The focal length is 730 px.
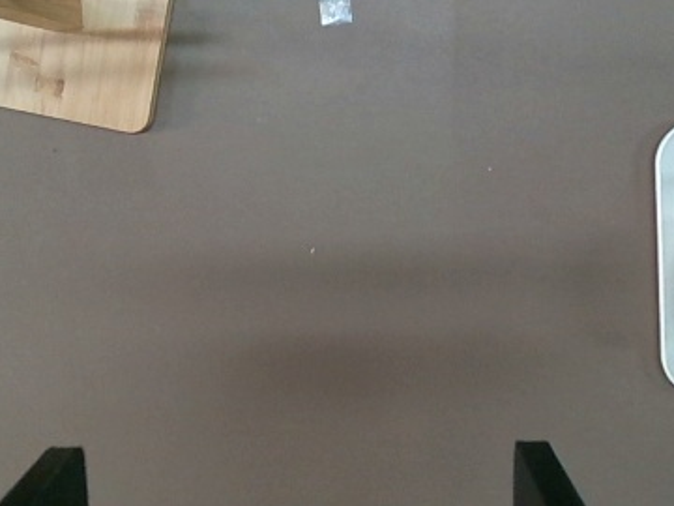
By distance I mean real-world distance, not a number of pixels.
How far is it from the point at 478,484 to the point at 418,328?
0.456 ft

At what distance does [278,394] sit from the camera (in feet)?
1.977

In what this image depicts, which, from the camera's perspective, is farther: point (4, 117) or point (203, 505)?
point (203, 505)

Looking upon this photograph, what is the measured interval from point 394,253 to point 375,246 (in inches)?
0.63

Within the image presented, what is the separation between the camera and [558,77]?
1.780ft

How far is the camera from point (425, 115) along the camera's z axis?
554mm

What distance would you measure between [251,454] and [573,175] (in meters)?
0.343

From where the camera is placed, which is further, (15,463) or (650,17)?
(15,463)

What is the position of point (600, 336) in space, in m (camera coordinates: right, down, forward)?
(0.209, 0.065, 0.579)

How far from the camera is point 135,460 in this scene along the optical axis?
620 mm

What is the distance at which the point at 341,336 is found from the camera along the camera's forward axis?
59.0 cm

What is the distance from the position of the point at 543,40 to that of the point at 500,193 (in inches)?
4.80

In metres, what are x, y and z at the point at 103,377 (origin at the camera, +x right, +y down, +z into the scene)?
(-0.191, 0.101, 0.608)

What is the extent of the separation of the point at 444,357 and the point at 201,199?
9.09 inches

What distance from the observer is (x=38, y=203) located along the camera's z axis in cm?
58.4

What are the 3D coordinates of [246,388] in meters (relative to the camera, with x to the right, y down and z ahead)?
(-0.073, 0.109, 0.603)

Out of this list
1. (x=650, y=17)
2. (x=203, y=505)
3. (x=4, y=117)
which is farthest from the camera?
(x=203, y=505)

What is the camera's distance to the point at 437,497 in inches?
24.05

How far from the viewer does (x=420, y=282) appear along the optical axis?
1.898 ft

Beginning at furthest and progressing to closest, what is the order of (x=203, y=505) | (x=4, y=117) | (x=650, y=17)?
1. (x=203, y=505)
2. (x=4, y=117)
3. (x=650, y=17)

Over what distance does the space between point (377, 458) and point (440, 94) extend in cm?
29.7

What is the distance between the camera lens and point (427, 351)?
0.589m

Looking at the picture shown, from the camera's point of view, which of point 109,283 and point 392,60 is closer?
point 392,60
